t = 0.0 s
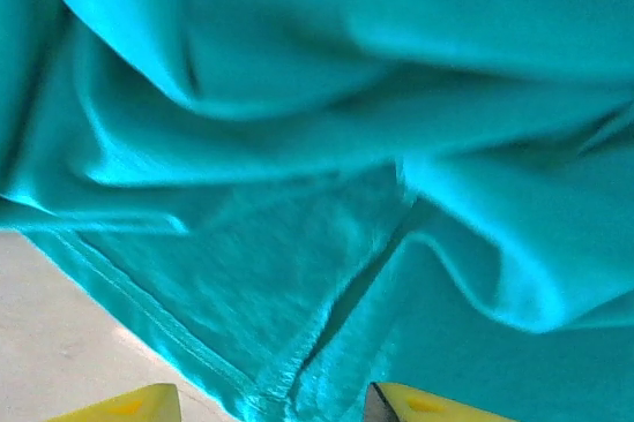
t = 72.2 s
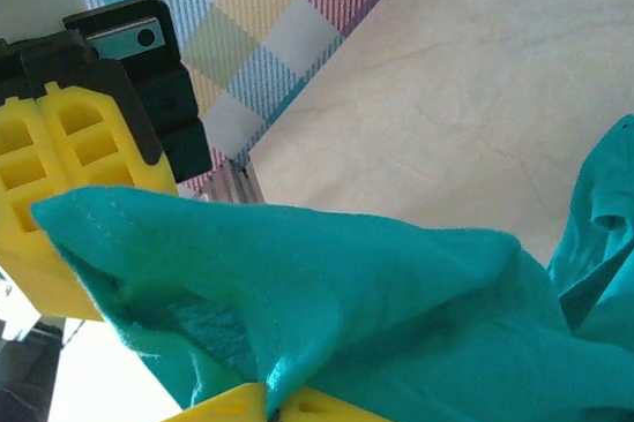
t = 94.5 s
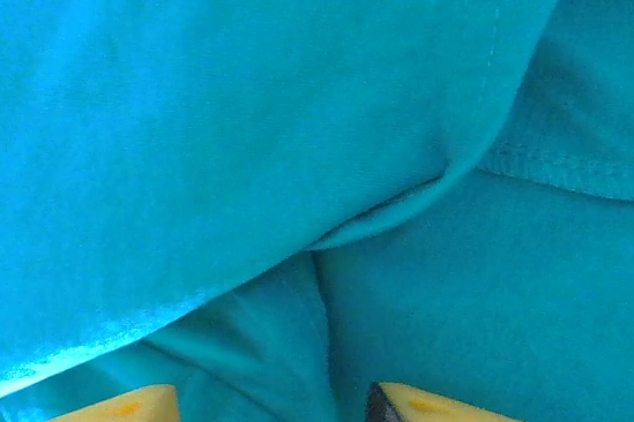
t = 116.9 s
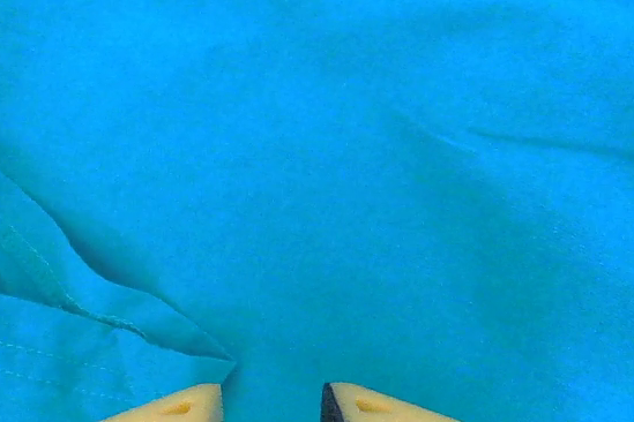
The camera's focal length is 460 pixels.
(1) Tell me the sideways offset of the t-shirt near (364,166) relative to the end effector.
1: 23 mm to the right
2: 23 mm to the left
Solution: 1
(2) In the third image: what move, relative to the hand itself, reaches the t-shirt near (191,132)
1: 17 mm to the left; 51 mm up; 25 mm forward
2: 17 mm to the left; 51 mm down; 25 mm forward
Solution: 1
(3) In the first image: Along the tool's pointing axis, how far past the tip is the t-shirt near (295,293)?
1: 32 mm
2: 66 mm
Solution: 2
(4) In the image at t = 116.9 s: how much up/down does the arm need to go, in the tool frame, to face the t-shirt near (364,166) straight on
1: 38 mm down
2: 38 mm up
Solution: 2
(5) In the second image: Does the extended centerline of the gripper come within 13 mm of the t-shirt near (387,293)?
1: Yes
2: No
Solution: 2
